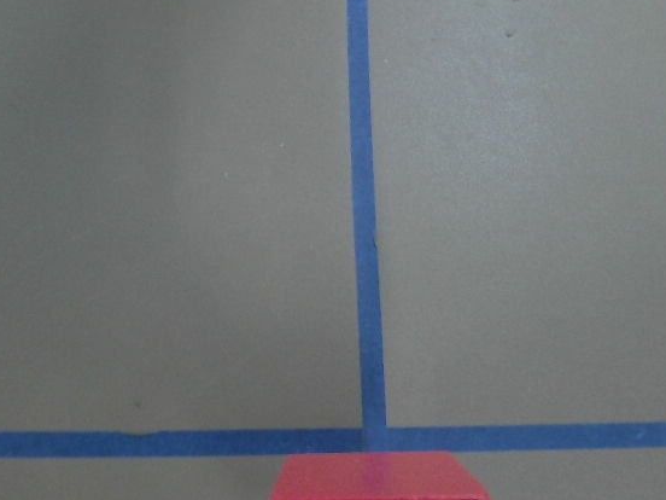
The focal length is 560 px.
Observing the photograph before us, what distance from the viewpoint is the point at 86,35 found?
0.273 meters

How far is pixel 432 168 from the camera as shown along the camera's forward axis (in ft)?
0.850

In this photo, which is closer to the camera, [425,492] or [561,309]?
[425,492]

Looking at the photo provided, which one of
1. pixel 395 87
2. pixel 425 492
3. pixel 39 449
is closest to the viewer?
pixel 425 492

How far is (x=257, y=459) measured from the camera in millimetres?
227

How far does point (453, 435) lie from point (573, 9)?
0.709ft

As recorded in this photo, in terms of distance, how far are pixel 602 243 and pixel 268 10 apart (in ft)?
0.635

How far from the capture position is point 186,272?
24.6cm

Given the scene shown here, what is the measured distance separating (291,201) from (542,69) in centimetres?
13.9

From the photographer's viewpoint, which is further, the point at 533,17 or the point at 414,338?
the point at 533,17

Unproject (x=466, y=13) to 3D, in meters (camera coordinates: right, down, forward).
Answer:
(0.066, -0.117, 0.279)

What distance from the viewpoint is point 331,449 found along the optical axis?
228 millimetres

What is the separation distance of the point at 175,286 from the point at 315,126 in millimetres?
97

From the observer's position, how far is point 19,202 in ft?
0.828

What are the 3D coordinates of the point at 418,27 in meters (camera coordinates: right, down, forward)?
(0.042, -0.110, 0.277)

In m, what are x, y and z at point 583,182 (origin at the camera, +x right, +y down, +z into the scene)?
(0.116, -0.031, 0.259)

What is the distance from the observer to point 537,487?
22.6 centimetres

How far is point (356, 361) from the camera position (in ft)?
0.777

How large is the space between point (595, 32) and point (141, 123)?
22.6 cm

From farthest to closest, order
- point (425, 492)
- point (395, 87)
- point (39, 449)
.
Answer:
point (395, 87) → point (39, 449) → point (425, 492)

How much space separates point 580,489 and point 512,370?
2.12 inches

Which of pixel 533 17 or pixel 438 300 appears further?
pixel 533 17

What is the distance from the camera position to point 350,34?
27.5 cm
